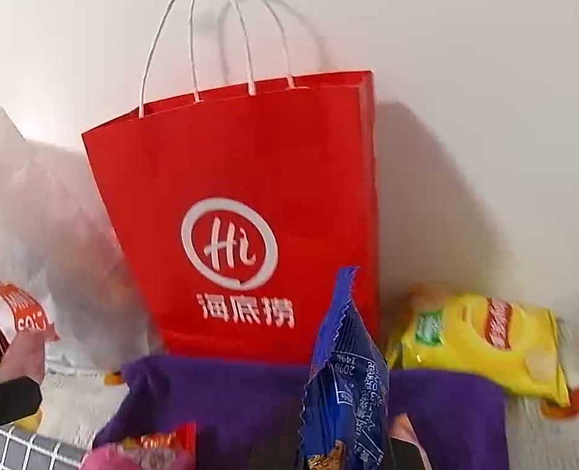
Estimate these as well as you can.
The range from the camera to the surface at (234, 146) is 25.6 cm.
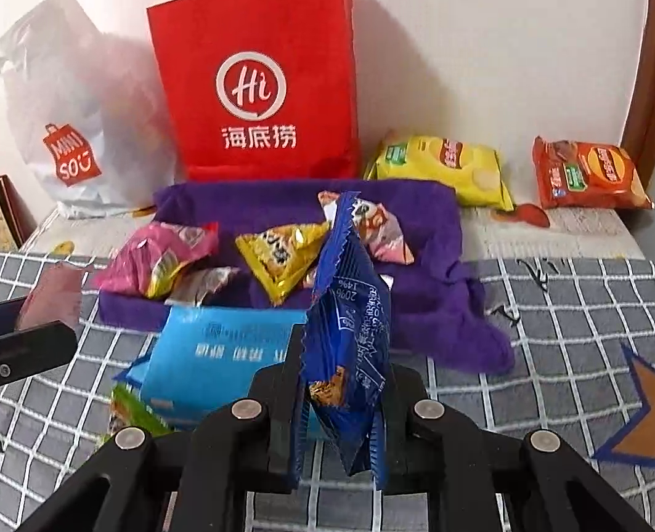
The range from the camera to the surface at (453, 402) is 27.0 cm.
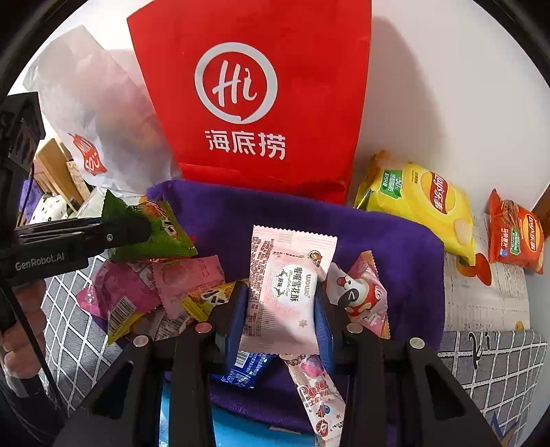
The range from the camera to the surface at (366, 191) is 22.2 cm.
